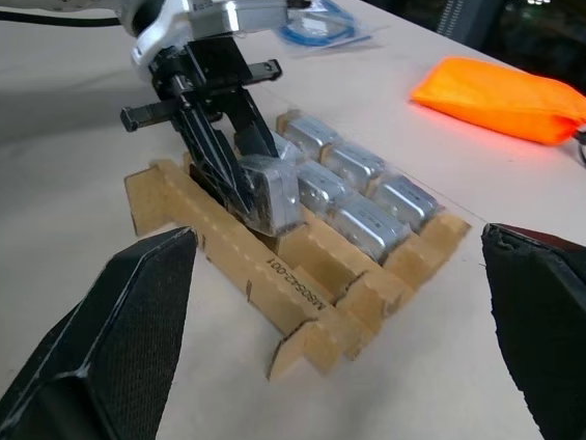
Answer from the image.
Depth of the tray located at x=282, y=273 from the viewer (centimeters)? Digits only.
23.2
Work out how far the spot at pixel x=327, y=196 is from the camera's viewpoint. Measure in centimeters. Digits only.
27.3
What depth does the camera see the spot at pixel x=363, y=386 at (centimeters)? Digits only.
22.9
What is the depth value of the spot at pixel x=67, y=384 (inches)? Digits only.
2.2
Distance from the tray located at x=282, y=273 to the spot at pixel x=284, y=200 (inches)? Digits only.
1.8
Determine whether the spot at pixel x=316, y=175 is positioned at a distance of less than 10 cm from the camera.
No.
